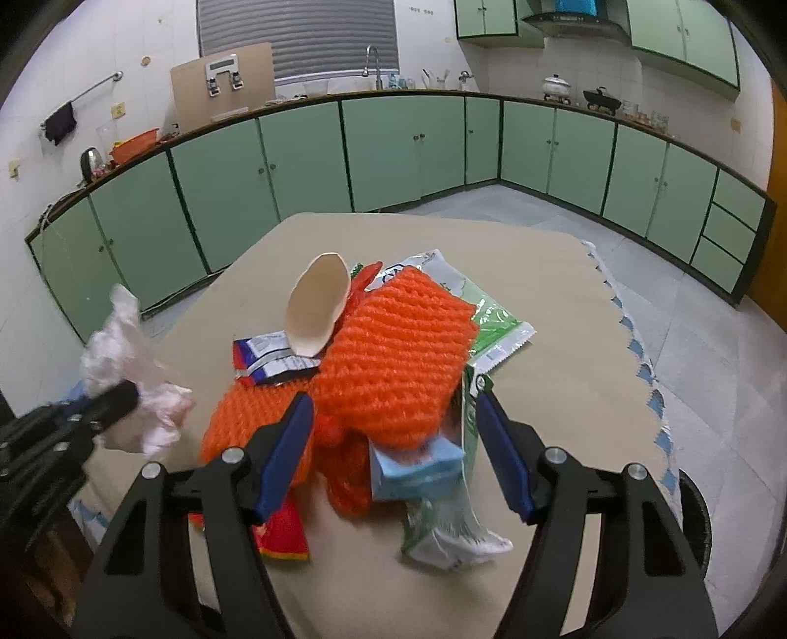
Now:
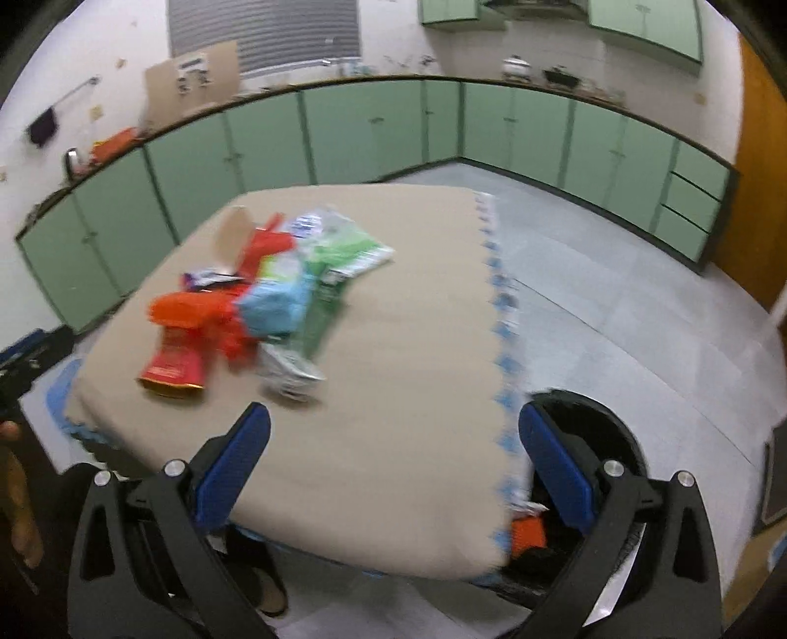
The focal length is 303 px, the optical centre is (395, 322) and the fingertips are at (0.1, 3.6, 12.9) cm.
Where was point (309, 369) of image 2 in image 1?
[482, 539]
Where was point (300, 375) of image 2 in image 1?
[473, 551]
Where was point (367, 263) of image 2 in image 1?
[507, 351]
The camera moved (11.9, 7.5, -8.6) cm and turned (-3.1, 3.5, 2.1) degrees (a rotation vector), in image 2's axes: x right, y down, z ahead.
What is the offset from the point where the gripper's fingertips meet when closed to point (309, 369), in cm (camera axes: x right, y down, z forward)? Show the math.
Match in image 1: (482, 539)
Lens distortion: too large to triangulate
Estimated depth ≈ 22.1 cm
Right of the camera ≈ -6.6 cm
Down from the camera ≈ 3.6 cm
Offset = (right, down, depth) - fingertips = (-6.6, 3.6, 22.1) - (0.1, 3.6, 12.9) = (-6.7, 0.0, 9.2) cm
Between the fingers? no
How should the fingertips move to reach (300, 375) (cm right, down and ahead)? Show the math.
Match in image 1: (473, 551)
Lens distortion: too large to triangulate
Estimated depth ≈ 21.1 cm
Right of the camera ≈ -6.9 cm
Down from the camera ≈ 3.9 cm
Offset = (right, down, depth) - fingertips = (-6.9, 3.9, 21.1) - (0.1, 3.6, 12.9) = (-7.0, 0.3, 8.2) cm
Between the fingers? no
